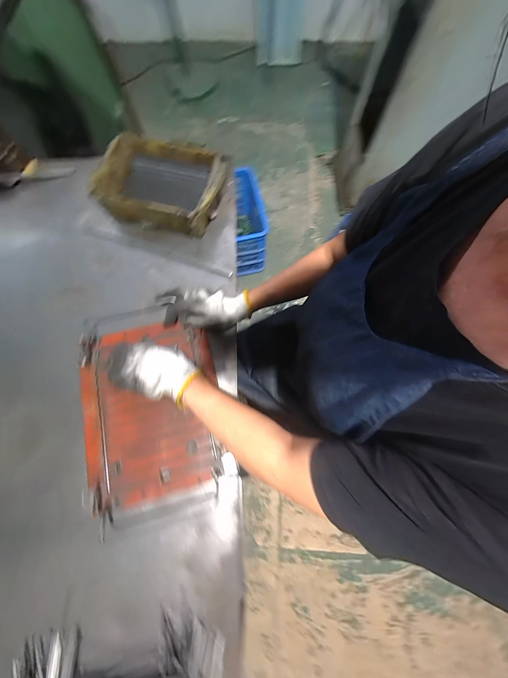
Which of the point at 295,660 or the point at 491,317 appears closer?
the point at 491,317

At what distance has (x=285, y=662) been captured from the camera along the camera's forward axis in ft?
2.847

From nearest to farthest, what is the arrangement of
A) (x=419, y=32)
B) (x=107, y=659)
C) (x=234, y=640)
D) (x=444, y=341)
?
(x=444, y=341)
(x=107, y=659)
(x=419, y=32)
(x=234, y=640)

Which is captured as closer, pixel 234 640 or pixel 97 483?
pixel 97 483

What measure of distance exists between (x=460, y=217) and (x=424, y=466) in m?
0.191

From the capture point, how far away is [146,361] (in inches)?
15.12

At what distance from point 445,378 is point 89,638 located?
0.588 meters

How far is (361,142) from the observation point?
3.907 ft

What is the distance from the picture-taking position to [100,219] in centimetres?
51.7

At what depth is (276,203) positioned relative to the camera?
54.96 inches

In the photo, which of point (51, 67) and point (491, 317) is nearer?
point (491, 317)

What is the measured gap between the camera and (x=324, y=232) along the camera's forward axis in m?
1.335

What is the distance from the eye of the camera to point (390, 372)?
0.636 ft

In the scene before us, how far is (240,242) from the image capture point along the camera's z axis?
102.9 cm

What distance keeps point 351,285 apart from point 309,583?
1.263m

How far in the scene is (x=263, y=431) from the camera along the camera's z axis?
0.293 m

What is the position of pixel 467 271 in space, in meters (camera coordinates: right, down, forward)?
(0.157, -0.050, 0.169)

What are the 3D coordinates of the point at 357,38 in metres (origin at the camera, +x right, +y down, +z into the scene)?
(0.681, -1.982, 1.514)

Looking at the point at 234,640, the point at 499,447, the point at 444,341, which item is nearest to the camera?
the point at 499,447

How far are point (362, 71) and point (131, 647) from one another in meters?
2.151

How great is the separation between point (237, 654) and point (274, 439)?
3.867ft

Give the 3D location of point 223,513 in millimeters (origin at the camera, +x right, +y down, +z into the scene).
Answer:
(-51, 296, 390)

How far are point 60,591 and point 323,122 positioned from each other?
83.73 inches
